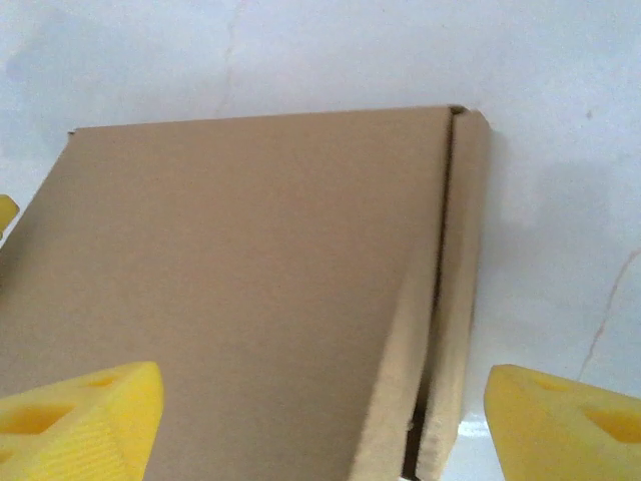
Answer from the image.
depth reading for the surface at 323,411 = 12.6 cm
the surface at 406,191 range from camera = 14.8 cm
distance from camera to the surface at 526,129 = 18.1 cm
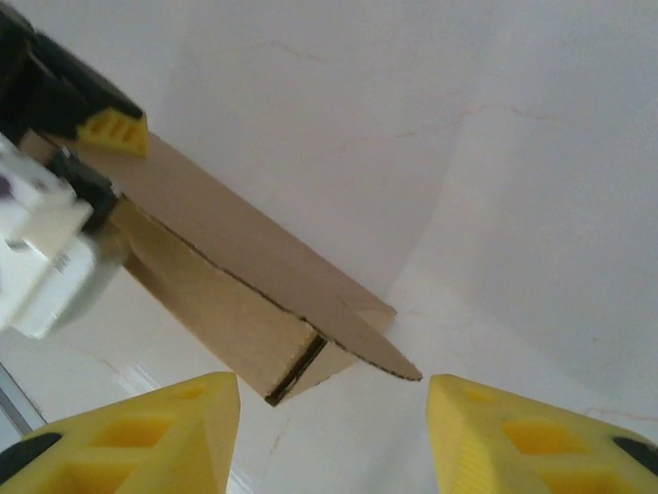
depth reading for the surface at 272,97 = 41.2 cm
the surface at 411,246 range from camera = 34.1 cm
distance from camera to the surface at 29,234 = 11.8 cm
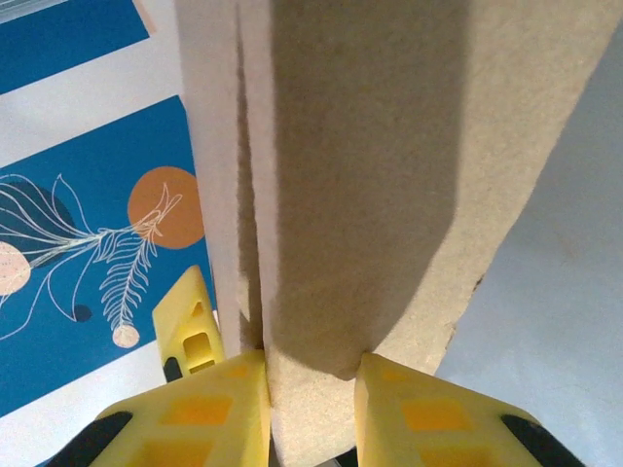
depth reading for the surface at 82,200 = 71.0 cm
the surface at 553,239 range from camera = 17.8 cm
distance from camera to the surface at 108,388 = 76.6 cm
